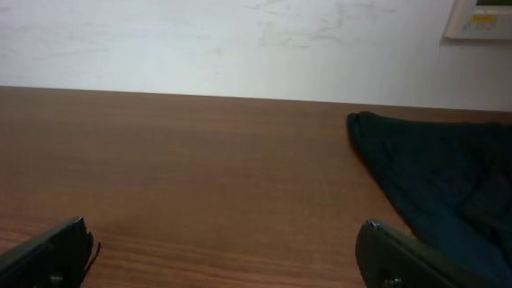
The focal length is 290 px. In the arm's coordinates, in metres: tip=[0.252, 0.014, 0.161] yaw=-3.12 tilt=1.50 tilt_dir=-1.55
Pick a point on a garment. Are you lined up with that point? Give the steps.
Garment: pixel (439, 164)
Spot straight below the gripper: below the image
Error right in the image: about 0.299 m
Error up in the image: about 0.260 m
Image right, in the arm's axes = (cos(yaw), sin(yaw)) = (cos(-3.12), sin(-3.12)) = (-1.000, -0.022)
Image up, in the arm's axes = (-sin(yaw), cos(yaw)) = (0.022, -1.000)
Move = error right * image right + error up * image up = 0.299 * (-1.000, -0.022) + 0.260 * (0.022, -1.000) = (-0.293, -0.267) m
Goal = tip + move = (0.252, 0.014) + (-0.293, -0.267) = (-0.041, -0.253) m
Length of the move = sqrt((-0.293)^2 + (-0.267)^2) = 0.396 m
Lined up (within 0.02 m)? 0.396 >= 0.02, so no
